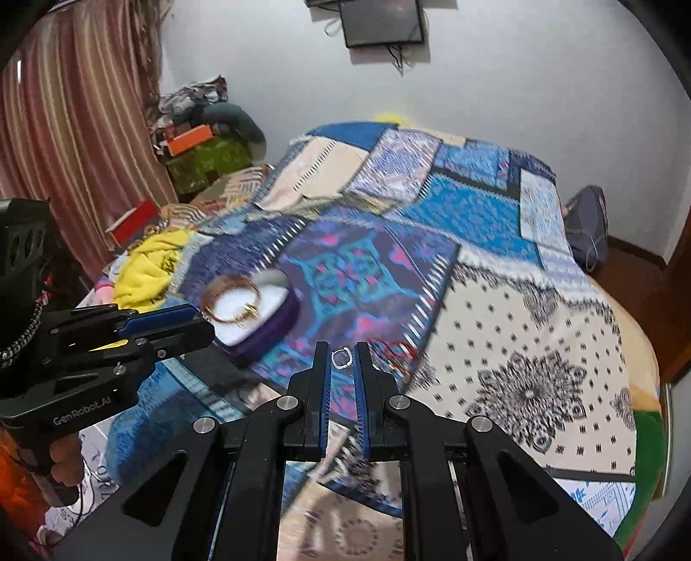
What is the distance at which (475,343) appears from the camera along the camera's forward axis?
0.222 m

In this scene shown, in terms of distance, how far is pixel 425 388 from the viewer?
209 millimetres

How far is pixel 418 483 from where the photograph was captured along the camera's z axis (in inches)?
1.81

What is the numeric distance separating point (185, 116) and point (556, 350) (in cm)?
186.5

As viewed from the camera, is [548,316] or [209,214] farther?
[209,214]

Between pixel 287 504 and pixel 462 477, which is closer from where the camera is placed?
pixel 462 477

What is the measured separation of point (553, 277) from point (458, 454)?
1.013ft

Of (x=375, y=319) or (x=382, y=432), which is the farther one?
(x=375, y=319)

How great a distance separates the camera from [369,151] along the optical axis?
651 mm

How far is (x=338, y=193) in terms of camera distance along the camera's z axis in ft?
1.873

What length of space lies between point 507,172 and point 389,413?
2.247 feet

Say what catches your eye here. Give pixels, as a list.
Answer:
- small silver ring (341, 358)

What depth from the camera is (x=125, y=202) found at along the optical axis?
1.346 meters

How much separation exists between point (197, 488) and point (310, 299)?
0.799 feet

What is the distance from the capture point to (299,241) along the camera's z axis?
1.124 ft

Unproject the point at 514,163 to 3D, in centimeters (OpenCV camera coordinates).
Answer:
(46.1, -31.6, 52.5)

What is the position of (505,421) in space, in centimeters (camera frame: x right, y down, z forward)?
(12.9, 10.4, 15.3)

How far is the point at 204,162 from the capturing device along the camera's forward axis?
1.354 meters
